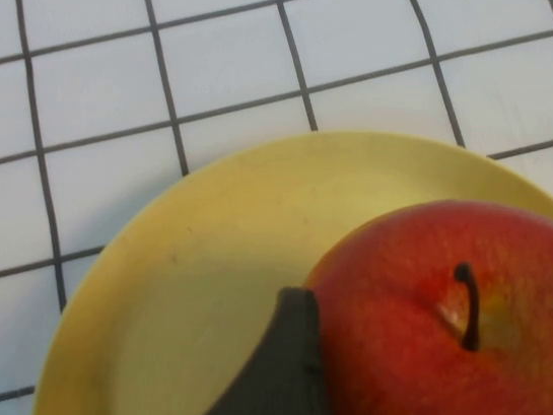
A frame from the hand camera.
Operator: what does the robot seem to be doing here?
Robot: it seems to be picking up an apple from a plate or placing it there.
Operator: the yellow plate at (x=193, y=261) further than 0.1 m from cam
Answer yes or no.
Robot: yes
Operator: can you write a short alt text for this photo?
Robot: a red apple on a yellow plate, set on a white surface with dark grid lines.
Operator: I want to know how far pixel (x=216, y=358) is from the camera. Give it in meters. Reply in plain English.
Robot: It's roughly 0.205 m from the lens.
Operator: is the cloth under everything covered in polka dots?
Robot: no, it's white with a grid of dark lines.
